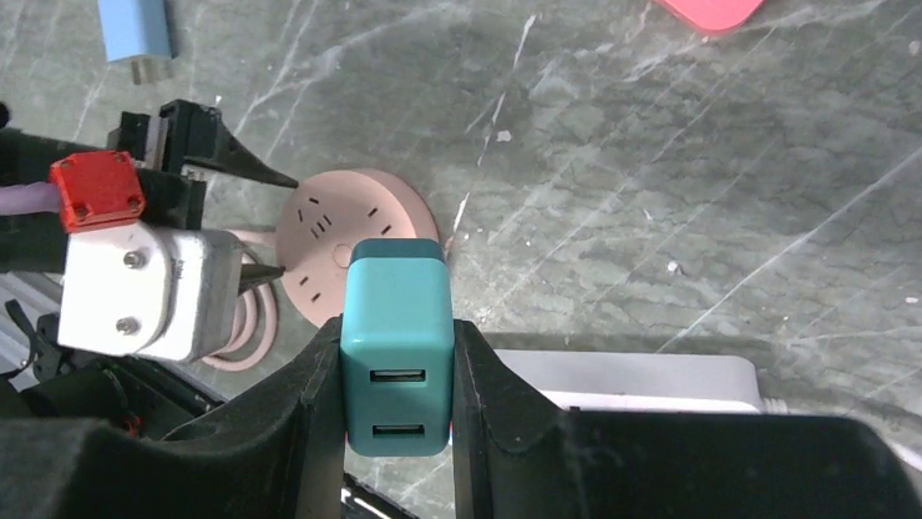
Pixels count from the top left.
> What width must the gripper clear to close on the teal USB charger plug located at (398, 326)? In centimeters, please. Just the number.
2.4
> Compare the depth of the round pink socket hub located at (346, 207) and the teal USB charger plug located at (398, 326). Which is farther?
round pink socket hub
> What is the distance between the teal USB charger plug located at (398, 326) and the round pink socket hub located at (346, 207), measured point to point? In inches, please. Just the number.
8.0
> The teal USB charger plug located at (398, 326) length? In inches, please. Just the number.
2.2
